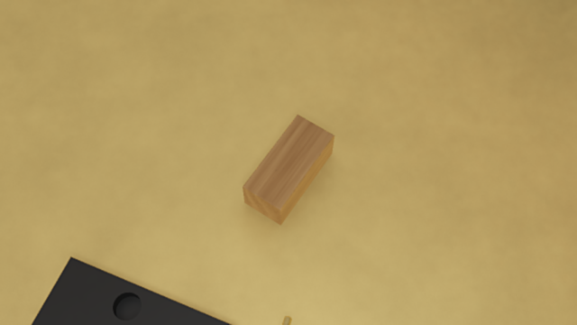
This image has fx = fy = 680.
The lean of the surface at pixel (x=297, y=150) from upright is 90 deg.
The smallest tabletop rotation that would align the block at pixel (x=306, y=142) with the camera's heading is 32 deg.
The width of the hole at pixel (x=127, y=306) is 2 cm.
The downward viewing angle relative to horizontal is 64 deg.
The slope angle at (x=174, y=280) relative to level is 0 deg.
